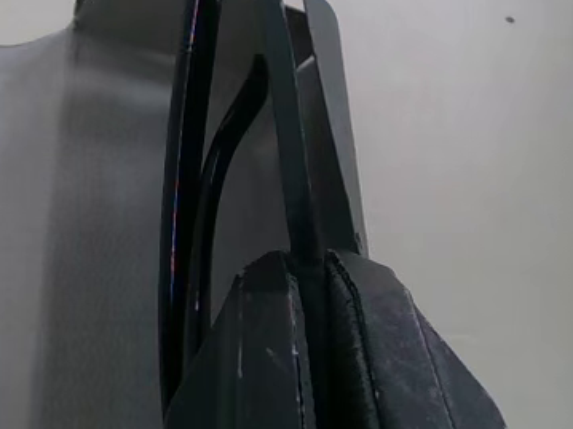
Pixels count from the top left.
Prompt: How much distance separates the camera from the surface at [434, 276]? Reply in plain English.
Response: The camera sees the surface at [434, 276] at a depth of 15.2 cm.

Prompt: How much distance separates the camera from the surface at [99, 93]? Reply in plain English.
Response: The camera sees the surface at [99, 93] at a depth of 14.3 cm.

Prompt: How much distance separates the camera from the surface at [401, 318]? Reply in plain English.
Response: The camera sees the surface at [401, 318] at a depth of 7.3 cm.

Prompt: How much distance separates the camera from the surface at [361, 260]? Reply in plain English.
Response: The camera sees the surface at [361, 260] at a depth of 8.6 cm.

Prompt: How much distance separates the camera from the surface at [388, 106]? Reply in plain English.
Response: The camera sees the surface at [388, 106] at a depth of 16.8 cm.

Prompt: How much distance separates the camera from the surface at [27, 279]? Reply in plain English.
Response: The camera sees the surface at [27, 279] at a depth of 12.1 cm.

